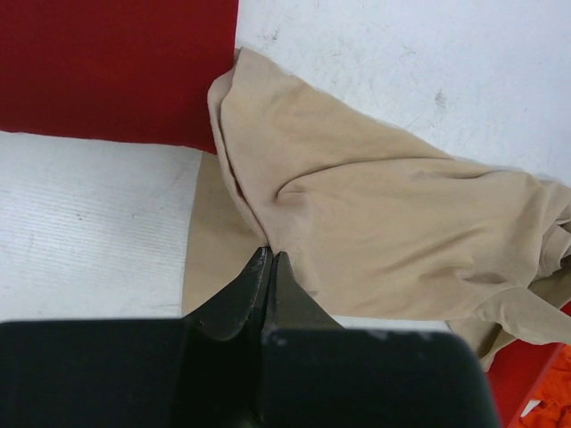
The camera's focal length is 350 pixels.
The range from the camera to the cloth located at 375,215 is 36.1 centimetres.
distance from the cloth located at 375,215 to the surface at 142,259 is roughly 22.6 centimetres
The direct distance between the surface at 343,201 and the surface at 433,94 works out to 15.3 centimetres.
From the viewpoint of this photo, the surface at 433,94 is 36.4 centimetres away.
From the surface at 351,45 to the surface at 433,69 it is 10.0 centimetres.
